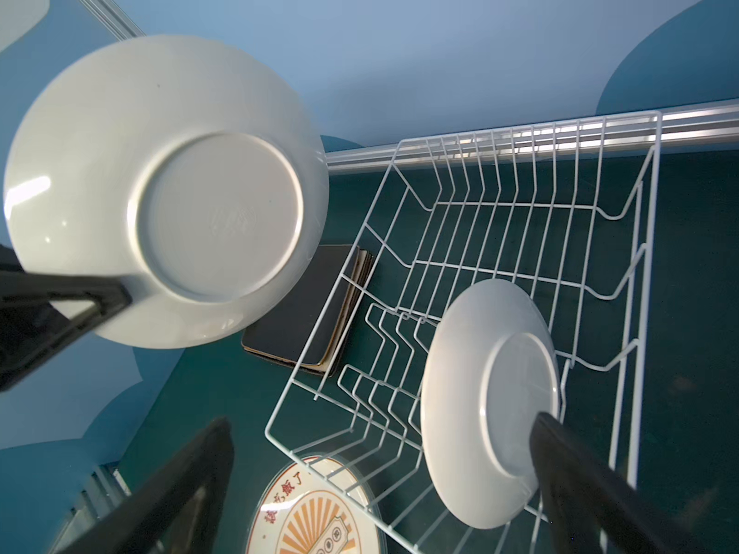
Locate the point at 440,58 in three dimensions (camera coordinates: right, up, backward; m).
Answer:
(0.102, 0.290, -0.427)

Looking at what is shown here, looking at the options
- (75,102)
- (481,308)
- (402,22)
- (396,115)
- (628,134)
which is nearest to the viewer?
(75,102)

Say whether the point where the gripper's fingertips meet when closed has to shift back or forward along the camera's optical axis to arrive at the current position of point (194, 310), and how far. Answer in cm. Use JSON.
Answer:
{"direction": "forward", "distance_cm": 11.8}

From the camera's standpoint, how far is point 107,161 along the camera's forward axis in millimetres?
168

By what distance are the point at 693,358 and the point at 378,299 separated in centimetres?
36.8

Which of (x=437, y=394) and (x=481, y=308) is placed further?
(x=481, y=308)

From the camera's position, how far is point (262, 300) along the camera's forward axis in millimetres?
242

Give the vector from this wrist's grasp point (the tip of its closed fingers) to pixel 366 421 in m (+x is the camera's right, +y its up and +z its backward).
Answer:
(-0.005, -0.140, -0.344)

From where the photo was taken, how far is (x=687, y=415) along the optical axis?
0.968ft

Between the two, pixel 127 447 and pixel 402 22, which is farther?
pixel 127 447

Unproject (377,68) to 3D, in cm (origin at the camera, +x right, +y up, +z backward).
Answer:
(1.3, 31.0, -48.0)

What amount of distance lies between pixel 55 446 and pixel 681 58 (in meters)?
1.15

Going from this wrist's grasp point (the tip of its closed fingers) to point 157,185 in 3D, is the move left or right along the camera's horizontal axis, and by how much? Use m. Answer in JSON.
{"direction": "left", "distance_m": 0.125}

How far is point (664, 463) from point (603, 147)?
1.048 ft

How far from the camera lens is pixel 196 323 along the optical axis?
0.22 m

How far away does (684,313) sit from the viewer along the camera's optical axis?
327 millimetres

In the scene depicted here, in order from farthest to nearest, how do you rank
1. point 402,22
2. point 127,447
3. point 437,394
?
point 127,447
point 402,22
point 437,394

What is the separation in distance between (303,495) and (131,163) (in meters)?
0.42

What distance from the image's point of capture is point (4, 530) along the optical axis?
60.9cm

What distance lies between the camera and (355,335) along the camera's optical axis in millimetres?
516

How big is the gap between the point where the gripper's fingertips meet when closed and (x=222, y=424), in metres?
0.05

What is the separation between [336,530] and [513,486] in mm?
238

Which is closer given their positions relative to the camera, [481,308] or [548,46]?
[481,308]

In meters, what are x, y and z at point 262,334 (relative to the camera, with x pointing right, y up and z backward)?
(-0.195, -0.095, -0.576)

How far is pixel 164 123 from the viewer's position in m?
0.17

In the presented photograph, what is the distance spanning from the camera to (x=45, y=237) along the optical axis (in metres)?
0.17

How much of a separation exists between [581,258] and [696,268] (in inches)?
4.19
